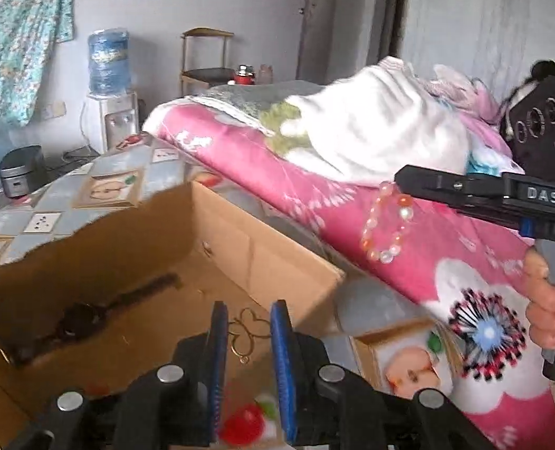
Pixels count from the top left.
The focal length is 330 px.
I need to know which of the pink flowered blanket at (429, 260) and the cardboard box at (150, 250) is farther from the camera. pink flowered blanket
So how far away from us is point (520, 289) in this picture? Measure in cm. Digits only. 41
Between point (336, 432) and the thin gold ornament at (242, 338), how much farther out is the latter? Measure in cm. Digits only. 27
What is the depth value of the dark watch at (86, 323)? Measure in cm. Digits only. 29
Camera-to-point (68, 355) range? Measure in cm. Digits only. 27
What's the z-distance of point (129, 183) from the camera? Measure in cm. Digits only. 57
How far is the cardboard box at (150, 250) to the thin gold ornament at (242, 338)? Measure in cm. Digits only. 15
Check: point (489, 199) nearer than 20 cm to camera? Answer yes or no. No
